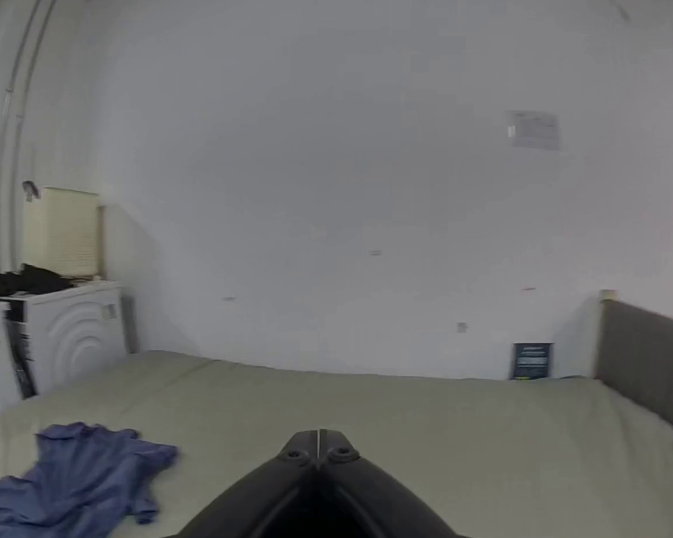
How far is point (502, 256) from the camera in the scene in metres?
1.163

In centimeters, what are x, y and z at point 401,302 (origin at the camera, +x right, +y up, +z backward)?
(25.2, -12.5, -125.1)

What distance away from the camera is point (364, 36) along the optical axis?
47.86 inches

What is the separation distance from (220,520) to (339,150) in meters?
1.325

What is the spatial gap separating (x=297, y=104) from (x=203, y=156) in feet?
1.620

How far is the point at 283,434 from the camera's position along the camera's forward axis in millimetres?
770

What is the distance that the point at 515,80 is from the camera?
110.3 centimetres

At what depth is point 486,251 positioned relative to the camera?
117.6cm

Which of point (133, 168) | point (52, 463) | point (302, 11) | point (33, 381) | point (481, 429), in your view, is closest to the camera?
point (52, 463)

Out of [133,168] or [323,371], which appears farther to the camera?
[133,168]

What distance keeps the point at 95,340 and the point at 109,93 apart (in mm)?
1476

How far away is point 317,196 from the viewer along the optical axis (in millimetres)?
1298

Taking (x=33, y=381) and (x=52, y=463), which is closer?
(x=52, y=463)

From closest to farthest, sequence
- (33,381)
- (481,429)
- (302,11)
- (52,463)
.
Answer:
(52,463) < (481,429) < (33,381) < (302,11)

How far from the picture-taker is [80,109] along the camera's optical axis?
1.587 metres

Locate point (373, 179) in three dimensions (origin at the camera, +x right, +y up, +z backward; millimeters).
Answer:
(146, 349, -1249)

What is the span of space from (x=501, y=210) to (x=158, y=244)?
1548mm

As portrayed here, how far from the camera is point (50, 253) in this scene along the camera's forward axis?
117.5 cm

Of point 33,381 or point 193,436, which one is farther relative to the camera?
point 33,381

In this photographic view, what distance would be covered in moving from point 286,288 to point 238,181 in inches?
20.21

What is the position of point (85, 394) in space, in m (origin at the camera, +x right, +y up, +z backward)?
(-0.862, -0.418, -0.854)

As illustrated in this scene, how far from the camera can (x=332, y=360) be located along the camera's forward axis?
1.316 metres

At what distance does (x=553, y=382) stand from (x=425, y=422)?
0.601 metres
